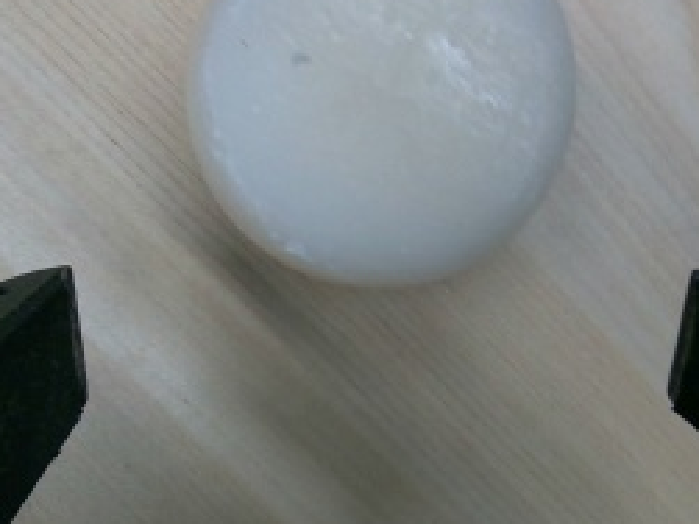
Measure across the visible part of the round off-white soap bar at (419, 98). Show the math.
Actual size ~ 6.0 cm
Edge pixels: (190, 98), (572, 98)
Size in the image = 572 - 190 = 382 px
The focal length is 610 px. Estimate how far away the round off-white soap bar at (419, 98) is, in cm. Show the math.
Depth = focal length * actual size / size in the image = 610 * 6.0 / 382 = 9.6 cm
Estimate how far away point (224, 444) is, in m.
0.133
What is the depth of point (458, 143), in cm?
9.4
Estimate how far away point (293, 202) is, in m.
0.093
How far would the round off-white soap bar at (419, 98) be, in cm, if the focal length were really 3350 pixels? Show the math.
Depth = focal length * actual size / size in the image = 3350 * 6.0 / 382 = 52.6 cm
